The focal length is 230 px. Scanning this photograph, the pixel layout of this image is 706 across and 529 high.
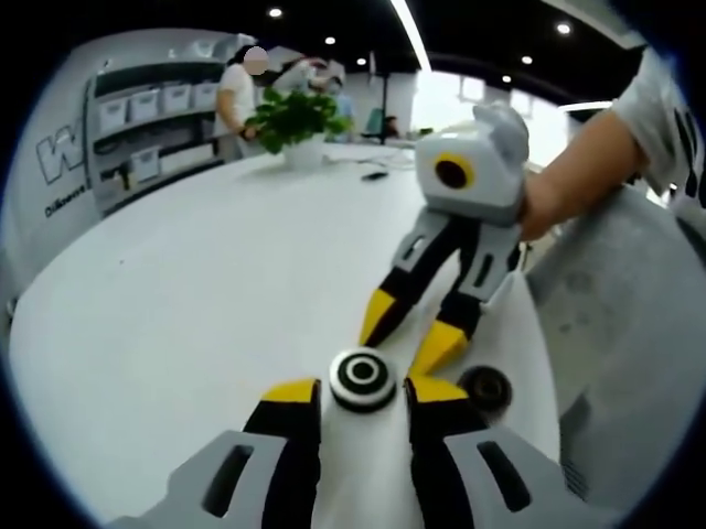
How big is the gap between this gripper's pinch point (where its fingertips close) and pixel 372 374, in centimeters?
1.9

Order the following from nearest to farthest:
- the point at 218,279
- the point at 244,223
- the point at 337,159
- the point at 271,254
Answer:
the point at 218,279, the point at 271,254, the point at 244,223, the point at 337,159

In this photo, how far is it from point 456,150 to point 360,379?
5.95 inches

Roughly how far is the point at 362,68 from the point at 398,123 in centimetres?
151.3

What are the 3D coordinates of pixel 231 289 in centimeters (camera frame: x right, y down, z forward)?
(-13.5, 1.9, 21.8)

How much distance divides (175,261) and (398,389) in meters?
0.32

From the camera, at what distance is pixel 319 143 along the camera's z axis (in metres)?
0.71

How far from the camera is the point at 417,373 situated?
0.13 m

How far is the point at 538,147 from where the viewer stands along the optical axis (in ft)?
10.83

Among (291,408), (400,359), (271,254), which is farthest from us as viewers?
(271,254)

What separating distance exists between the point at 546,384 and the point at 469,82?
5553 millimetres

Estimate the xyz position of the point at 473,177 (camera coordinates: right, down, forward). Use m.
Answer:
(0.071, -0.059, 0.128)

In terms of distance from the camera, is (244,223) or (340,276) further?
(244,223)

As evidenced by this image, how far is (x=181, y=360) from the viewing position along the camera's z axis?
0.458 feet

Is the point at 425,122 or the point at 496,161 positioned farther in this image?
the point at 425,122

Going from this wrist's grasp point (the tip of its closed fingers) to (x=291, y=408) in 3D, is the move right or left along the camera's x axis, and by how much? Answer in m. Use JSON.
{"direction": "left", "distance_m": 0.031}

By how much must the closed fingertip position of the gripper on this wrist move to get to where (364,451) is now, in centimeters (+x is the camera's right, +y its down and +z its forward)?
(-0.1, 4.6, -0.9)

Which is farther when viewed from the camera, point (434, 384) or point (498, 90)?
point (498, 90)

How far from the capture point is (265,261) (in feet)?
0.86

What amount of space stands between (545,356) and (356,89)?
5.13 metres

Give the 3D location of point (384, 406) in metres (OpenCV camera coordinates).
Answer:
(0.015, 0.086, 0.131)

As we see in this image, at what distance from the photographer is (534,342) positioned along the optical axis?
0.567 ft

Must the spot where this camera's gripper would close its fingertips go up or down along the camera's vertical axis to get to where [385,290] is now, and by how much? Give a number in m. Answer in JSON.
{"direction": "up", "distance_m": 0.044}

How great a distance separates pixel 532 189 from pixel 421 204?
0.30 m

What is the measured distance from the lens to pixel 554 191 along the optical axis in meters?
0.17

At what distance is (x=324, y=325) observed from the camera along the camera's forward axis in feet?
0.62

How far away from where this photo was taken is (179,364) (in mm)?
136
